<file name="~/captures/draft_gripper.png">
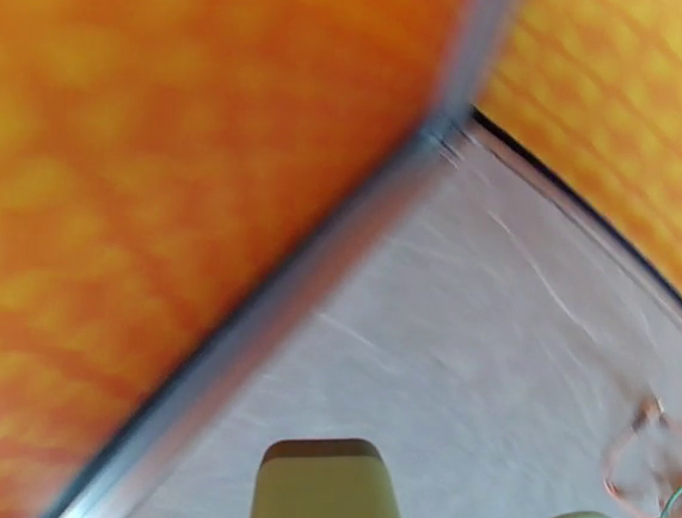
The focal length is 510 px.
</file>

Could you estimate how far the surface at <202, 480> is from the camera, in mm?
Close to 363 millimetres.

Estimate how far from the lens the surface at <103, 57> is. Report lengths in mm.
It's about 152 millimetres away.

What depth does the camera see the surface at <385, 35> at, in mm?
Roughly 317 millimetres.

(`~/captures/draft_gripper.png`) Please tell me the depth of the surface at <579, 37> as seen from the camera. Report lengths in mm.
That's 373 millimetres.

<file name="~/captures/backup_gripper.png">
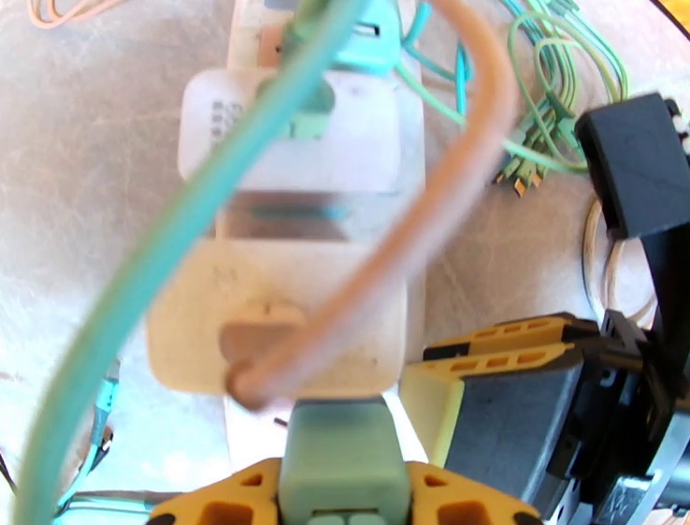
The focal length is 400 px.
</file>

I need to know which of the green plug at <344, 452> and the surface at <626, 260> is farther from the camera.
It's the surface at <626, 260>.

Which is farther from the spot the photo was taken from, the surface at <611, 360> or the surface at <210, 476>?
Looks like the surface at <210, 476>.

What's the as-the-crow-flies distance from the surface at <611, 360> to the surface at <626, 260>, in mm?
Roughly 192 millimetres in a straight line.

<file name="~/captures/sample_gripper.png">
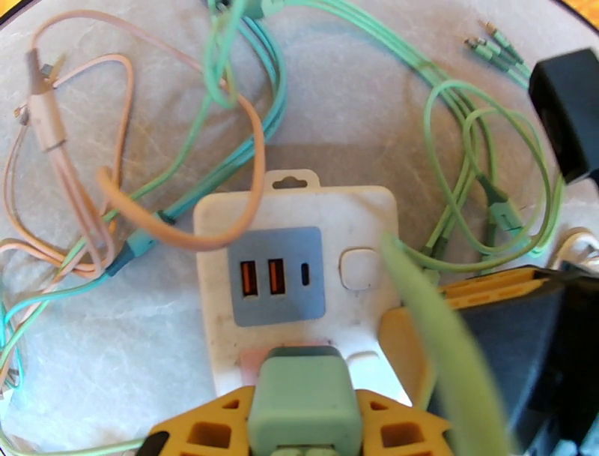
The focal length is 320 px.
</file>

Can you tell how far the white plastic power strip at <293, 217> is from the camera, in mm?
Close to 112 millimetres.

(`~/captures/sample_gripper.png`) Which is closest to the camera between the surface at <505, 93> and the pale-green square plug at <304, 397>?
The pale-green square plug at <304, 397>.

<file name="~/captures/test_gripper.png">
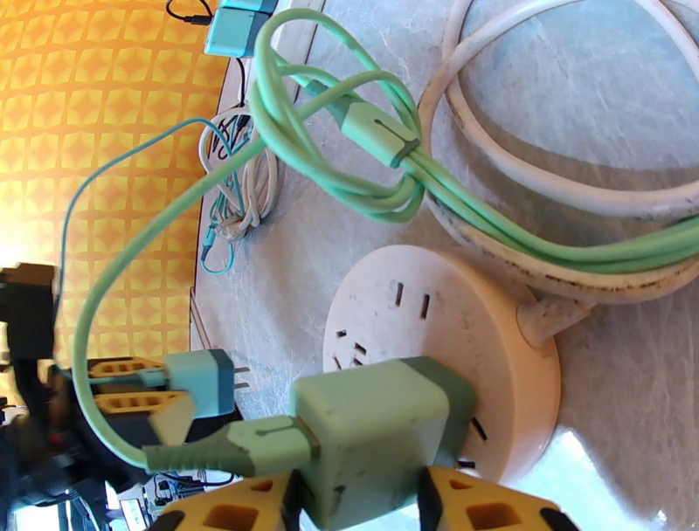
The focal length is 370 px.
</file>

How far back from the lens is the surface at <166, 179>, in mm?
I'd say 547 millimetres.

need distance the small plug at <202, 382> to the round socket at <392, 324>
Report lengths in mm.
roughly 157 millimetres

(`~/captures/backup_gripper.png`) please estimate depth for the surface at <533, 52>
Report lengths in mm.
It's 196 millimetres away.

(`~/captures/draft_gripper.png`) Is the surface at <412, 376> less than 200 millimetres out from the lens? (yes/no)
no

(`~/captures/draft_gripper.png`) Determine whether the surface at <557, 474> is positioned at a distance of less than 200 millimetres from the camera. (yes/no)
no

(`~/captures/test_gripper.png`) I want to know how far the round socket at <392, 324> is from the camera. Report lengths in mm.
125 millimetres or so.

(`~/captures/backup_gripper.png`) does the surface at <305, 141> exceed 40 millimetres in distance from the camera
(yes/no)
yes

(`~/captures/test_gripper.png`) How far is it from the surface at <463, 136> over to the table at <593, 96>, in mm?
Best guess: 56 millimetres.

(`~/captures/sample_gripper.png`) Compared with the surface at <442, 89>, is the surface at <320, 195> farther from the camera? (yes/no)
no

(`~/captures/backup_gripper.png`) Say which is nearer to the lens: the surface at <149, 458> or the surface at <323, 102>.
The surface at <323, 102>.

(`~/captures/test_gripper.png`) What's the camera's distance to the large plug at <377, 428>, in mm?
The large plug at <377, 428> sits about 77 millimetres away.

